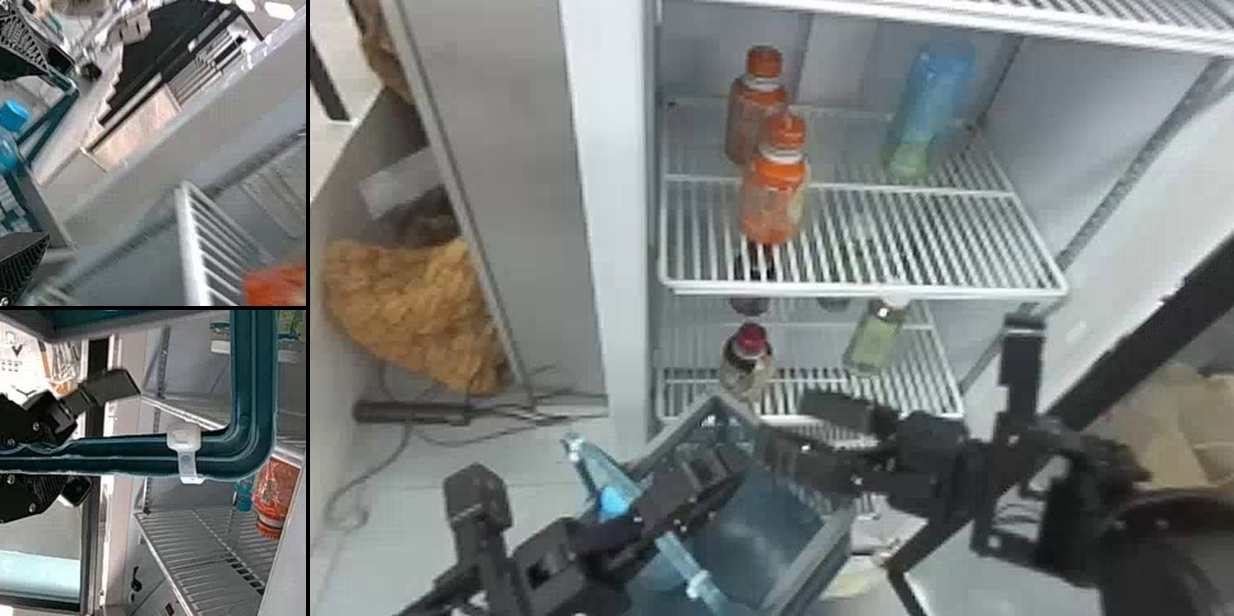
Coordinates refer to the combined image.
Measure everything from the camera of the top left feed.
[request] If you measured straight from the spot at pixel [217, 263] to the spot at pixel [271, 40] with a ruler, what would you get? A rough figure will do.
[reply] 21cm
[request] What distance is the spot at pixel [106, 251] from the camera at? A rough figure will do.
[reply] 39cm
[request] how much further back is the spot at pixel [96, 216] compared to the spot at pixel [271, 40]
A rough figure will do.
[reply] 9cm
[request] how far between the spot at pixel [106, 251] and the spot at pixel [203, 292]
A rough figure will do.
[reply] 22cm
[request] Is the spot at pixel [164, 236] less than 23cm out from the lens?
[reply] No
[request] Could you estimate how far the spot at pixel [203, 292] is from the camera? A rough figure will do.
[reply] 20cm
